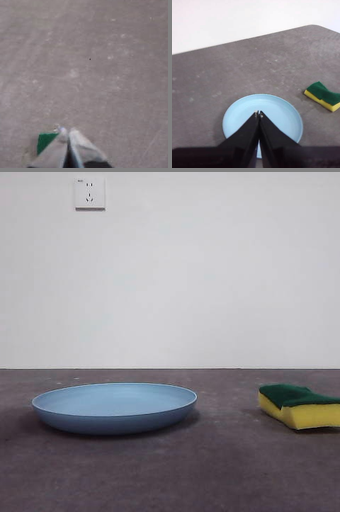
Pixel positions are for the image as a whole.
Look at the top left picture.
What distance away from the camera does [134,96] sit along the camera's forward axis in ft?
1.706

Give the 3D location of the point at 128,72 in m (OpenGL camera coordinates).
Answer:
(0.084, 0.022, -0.567)

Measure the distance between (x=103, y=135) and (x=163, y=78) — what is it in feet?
0.553

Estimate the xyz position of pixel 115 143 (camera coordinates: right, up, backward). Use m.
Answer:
(0.047, -0.089, -0.450)

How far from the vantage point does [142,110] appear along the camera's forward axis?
496 mm

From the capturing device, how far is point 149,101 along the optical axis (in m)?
0.509

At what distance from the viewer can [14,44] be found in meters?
0.653

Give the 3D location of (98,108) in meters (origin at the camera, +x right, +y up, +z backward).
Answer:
(0.024, -0.041, -0.503)

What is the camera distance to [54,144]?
0.113m

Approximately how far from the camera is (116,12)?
2.408 ft

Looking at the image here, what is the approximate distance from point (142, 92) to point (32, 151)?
0.213m

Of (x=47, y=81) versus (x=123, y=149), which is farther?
(x=47, y=81)

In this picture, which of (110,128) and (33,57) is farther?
(33,57)

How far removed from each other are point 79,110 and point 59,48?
18.2 centimetres

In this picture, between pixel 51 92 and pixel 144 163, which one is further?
pixel 51 92

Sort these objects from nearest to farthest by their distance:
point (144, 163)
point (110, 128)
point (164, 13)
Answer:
1. point (144, 163)
2. point (110, 128)
3. point (164, 13)

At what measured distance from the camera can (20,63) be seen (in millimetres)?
602

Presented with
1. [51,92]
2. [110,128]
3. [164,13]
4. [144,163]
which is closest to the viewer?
[144,163]

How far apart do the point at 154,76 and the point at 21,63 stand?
0.261 m

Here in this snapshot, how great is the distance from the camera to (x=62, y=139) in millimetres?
118

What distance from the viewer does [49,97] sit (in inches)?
20.74

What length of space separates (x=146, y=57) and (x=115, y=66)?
0.215 ft

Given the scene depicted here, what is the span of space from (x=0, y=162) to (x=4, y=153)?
0.053 feet
